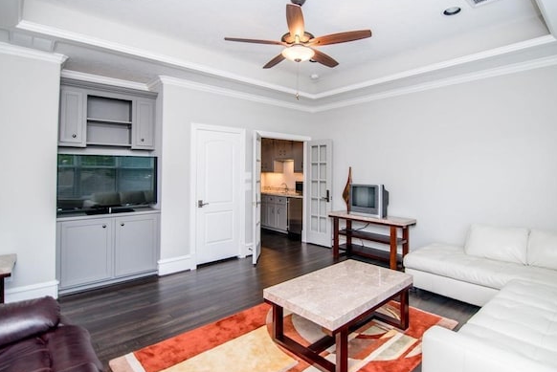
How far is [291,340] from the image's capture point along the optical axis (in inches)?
101

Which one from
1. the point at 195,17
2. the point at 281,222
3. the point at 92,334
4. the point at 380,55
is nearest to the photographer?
the point at 92,334

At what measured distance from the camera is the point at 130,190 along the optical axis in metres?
4.27

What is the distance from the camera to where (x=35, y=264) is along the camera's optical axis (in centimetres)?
350

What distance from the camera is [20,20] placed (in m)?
2.83

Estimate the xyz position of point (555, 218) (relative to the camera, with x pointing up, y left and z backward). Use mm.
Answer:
(-382, -3267, -3505)

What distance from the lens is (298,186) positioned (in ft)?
24.3

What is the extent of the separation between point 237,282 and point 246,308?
2.61 ft

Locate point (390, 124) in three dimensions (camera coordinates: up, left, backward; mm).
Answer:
(1030, -1890, -5041)

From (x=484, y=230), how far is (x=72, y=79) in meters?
5.45

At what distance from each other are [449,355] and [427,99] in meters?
3.98

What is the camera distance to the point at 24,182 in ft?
11.3

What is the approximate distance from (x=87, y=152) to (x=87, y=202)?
0.83 m

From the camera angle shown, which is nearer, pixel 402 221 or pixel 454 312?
pixel 454 312

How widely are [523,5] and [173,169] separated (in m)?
4.51

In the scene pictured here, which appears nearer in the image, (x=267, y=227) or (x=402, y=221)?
(x=402, y=221)

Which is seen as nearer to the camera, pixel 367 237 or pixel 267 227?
pixel 367 237

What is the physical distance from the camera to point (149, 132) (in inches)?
181

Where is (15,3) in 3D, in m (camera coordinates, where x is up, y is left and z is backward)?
(1.49, 2.14, -2.52)

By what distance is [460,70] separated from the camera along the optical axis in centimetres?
395

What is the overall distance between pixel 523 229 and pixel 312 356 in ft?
9.61

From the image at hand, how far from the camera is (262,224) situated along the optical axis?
778 centimetres

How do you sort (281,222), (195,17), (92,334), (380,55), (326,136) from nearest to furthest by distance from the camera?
(92,334) → (195,17) → (380,55) → (326,136) → (281,222)
